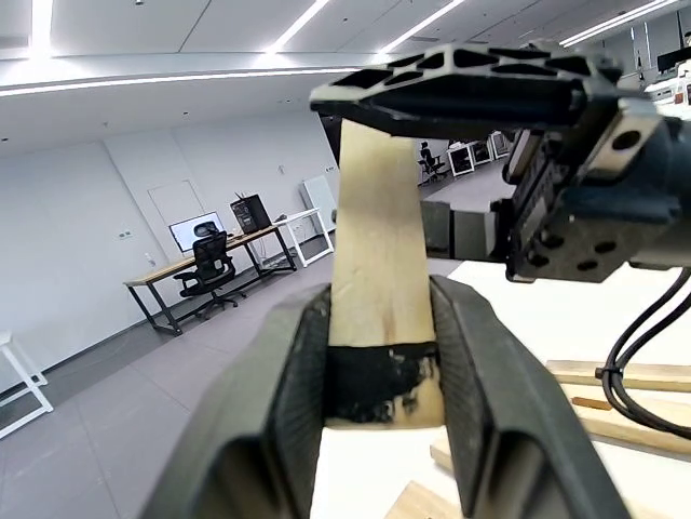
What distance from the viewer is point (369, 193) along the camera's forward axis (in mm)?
111

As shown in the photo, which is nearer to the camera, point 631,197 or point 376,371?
point 376,371

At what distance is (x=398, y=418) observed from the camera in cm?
8.0

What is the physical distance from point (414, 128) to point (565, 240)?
0.08 m

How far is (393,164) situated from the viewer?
11.6cm

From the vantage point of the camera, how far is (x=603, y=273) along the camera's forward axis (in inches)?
5.50

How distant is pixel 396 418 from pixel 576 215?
0.10 m

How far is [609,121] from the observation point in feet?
0.34

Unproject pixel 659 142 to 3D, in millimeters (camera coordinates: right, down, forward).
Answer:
(112, -50, 118)

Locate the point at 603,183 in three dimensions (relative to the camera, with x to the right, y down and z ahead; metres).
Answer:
(0.092, -0.035, 0.121)

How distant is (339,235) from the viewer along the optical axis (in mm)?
105

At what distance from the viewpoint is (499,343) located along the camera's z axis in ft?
0.21

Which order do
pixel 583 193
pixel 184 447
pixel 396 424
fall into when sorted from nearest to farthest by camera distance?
1. pixel 184 447
2. pixel 396 424
3. pixel 583 193

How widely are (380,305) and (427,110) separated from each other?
59mm

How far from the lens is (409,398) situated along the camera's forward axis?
8.1 centimetres

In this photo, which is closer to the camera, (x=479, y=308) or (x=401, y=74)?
(x=479, y=308)

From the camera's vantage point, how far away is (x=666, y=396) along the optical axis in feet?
0.95

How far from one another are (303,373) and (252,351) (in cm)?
1.1

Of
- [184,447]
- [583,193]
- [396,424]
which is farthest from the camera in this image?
[583,193]

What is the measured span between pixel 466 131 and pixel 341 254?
5.4 cm

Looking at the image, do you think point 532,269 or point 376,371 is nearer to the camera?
point 376,371

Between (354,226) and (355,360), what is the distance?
4.4cm

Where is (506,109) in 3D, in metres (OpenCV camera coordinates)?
(0.046, -0.050, 0.098)
